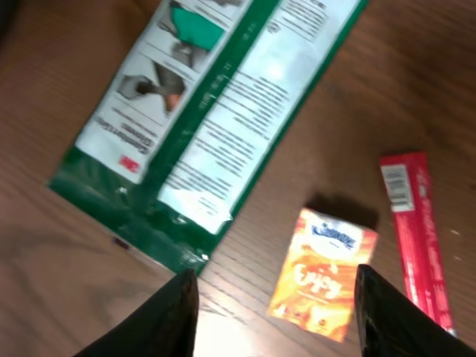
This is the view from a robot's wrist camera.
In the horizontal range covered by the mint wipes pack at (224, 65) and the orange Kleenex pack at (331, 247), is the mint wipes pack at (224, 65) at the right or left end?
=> left
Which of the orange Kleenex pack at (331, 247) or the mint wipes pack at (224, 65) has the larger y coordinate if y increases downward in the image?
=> the orange Kleenex pack
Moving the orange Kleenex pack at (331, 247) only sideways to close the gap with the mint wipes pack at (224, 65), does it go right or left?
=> left
